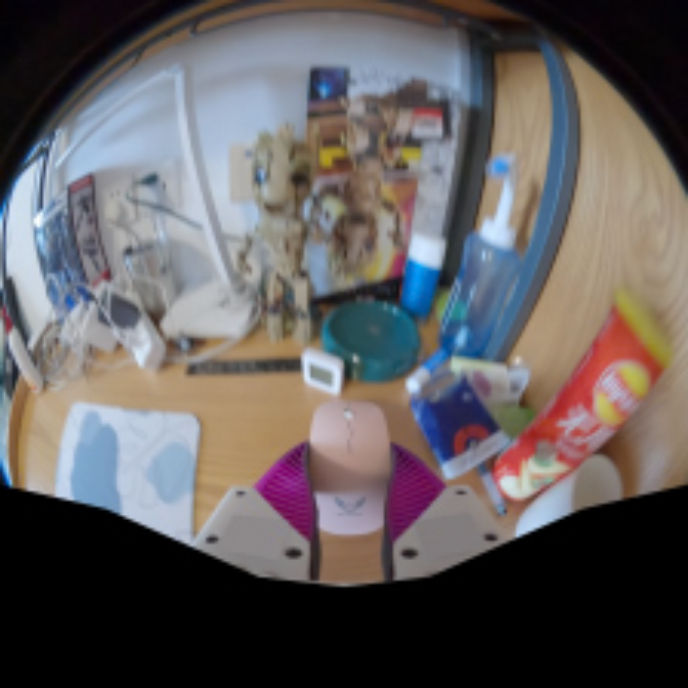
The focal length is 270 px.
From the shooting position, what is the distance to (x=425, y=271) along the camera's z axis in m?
0.330

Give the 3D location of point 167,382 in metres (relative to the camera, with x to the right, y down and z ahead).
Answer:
(-0.227, 0.050, 0.287)

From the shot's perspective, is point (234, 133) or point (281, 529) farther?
point (234, 133)

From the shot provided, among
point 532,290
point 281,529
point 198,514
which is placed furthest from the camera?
point 532,290

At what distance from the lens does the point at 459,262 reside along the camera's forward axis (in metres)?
0.397

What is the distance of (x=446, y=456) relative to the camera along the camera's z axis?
0.226m

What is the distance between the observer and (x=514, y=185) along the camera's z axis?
196mm

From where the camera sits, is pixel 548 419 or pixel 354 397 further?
pixel 354 397

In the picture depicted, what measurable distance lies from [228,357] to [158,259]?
0.622 ft

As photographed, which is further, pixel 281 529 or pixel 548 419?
pixel 548 419

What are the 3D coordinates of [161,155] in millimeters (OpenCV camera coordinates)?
(-289, -297, 258)

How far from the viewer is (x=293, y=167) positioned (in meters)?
0.205

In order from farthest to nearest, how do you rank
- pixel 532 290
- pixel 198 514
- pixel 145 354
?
pixel 145 354
pixel 532 290
pixel 198 514

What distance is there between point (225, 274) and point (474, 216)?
380 mm

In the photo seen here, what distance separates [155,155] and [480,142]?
499mm

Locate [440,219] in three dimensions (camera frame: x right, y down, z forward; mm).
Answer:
(134, -172, 330)

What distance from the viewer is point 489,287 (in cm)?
26.3

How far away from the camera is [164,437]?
23.0cm

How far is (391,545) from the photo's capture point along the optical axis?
0.217 feet

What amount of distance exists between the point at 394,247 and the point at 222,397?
11.67 inches

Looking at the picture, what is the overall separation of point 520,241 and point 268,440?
37.7 centimetres

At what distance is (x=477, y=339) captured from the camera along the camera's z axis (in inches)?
12.45

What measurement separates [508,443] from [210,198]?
45.7cm
